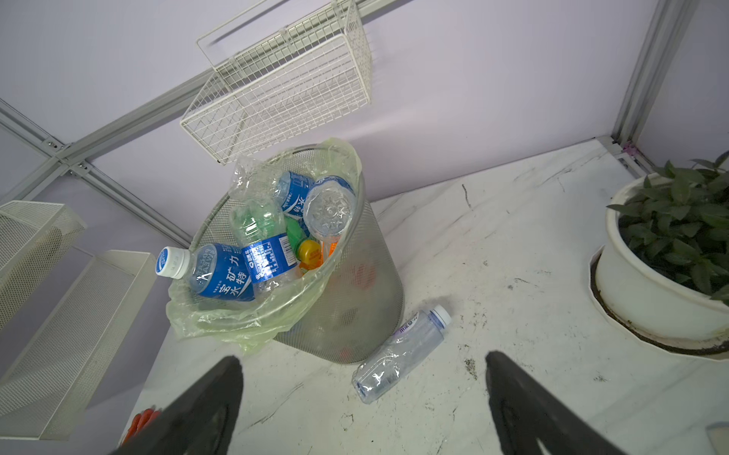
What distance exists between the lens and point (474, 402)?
14.52 inches

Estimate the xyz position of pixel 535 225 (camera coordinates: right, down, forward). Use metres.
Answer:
(0.329, 0.009, 0.483)

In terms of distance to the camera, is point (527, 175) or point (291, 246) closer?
point (291, 246)

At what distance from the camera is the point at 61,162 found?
587 mm

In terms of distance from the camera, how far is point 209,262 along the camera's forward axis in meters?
0.300

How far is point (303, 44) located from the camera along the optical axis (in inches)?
16.62

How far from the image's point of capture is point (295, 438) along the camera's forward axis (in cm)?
42.9

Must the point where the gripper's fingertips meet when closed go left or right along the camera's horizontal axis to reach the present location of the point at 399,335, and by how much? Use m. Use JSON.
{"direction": "right", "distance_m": 0.064}

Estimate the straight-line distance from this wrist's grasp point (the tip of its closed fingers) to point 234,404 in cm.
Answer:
4.5

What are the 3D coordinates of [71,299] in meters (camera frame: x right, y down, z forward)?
(-0.620, 0.160, 0.551)

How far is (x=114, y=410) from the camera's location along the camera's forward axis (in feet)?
1.951

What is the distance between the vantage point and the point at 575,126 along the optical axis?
0.545 meters

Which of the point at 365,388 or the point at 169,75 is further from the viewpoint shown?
the point at 169,75

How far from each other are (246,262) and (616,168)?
2.165 ft

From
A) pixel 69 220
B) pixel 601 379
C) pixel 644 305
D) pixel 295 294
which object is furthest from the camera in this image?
pixel 69 220

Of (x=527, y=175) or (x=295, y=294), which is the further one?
(x=527, y=175)

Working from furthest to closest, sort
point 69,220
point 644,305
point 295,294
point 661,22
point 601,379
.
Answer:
point 69,220 → point 661,22 → point 601,379 → point 644,305 → point 295,294

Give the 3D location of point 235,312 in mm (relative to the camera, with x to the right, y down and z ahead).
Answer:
(-117, 82, 241)

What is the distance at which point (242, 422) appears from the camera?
18.87 inches

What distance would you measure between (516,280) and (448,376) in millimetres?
191

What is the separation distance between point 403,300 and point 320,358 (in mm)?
181

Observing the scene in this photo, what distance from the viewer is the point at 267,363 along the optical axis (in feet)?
1.739

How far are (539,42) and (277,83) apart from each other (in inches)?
18.21

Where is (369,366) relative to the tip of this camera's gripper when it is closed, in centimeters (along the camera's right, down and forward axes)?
(1.6, 16.7, 31.2)

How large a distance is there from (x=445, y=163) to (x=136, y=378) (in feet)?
3.003

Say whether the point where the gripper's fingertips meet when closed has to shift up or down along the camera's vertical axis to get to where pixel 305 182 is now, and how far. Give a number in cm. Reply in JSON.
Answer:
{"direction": "up", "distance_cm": 10.7}

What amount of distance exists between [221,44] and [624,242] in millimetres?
640
